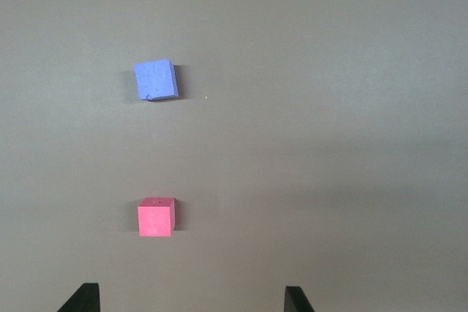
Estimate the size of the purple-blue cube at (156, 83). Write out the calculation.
Actual span ~ 6.2 cm
Edges: (153, 61), (159, 99)
Span in the image = sqrt((159 - 153)**2 + (99 - 61)**2) = 38 px
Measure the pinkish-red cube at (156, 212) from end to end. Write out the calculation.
Actual span ~ 7.4 cm
Edges: (156, 198), (156, 236)
Span in the image = 236 - 198 = 38 px
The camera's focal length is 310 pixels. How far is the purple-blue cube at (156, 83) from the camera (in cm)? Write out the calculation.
Depth = focal length * actual span / span in the image = 310 * 6.2 / 38 = 50.6 cm
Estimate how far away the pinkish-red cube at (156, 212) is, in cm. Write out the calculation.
Depth = focal length * actual span / span in the image = 310 * 7.4 / 38 = 60.4 cm
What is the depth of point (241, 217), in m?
0.64
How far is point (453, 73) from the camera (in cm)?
57.1
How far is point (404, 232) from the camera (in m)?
0.64
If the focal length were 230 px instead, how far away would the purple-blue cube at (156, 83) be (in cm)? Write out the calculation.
Depth = focal length * actual span / span in the image = 230 * 6.2 / 38 = 37.5 cm
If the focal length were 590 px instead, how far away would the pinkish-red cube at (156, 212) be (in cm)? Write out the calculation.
Depth = focal length * actual span / span in the image = 590 * 7.4 / 38 = 114.9 cm
